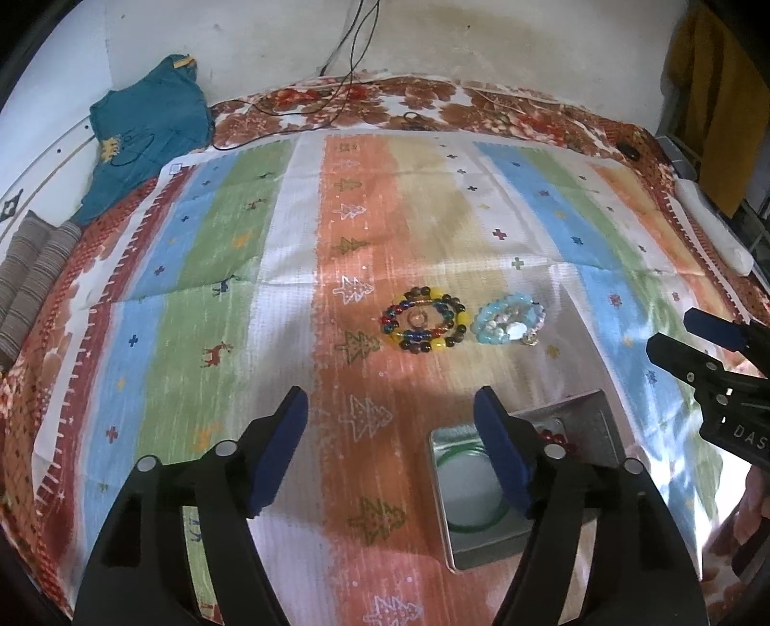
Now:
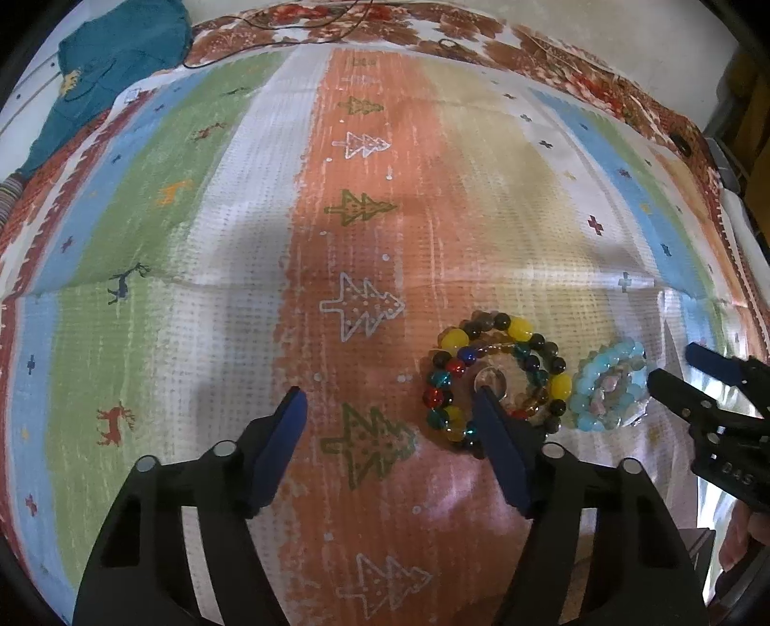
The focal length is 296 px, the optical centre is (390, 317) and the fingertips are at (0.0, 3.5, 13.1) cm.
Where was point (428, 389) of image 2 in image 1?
[385, 320]
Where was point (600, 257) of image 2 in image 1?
[497, 252]
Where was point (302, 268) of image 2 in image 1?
[323, 275]
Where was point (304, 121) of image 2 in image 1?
[314, 197]
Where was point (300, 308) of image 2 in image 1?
[323, 293]
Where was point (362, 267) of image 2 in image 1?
[353, 272]
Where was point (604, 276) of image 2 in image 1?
[499, 262]
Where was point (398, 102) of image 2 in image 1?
[370, 179]
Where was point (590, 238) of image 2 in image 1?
[490, 242]
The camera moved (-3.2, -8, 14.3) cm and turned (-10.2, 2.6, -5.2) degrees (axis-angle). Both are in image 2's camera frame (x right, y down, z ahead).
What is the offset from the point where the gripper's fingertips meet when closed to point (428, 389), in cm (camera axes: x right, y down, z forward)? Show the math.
Same point in image 1: (385, 320)
Lens distortion: small
Without the rotation = (385, 320) rotated by (10.2, -2.6, 5.2) degrees = (374, 266)
Parallax in y = 266 − 389 = -123 px
Pixels from centre = 266 − 317 = -51 px
Depth = (focal length × move down − pixels from centre × move ahead) / parallax = (296 × (-8) − (-51) × 14.3) / (-123) = (-2368 − (-729.3)) / (-123) = -1638.7 / (-123) = 13.3 cm
Right of the camera = (x − centre x) × depth / focal length = (428 − 390) × 13.3 / 296 = 1.7 cm
Down from the camera = (y − centre y) × depth / focal length = (389 − 317) × 13.3 / 296 = 3.2 cm
From the fingertips = (right, down, depth) − fingertips = (1.7, 3.2, 13.3) − (0.0, 3.5, 13.1) = (1.7, -0.3, 0.2) cm
Between the fingers? yes
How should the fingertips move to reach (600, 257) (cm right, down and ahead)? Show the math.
Same point in image 1: (497, 252)
Lens distortion: too large to triangulate
Depth ≈ 17.7 cm
Right of the camera ≈ 15.7 cm
Down from the camera ≈ -4.5 cm
From the fingertips = (right, down, depth) − fingertips = (15.7, -4.5, 17.7) − (0.0, 3.5, 13.1) = (15.7, -8.0, 4.6) cm
Between the fingers? no
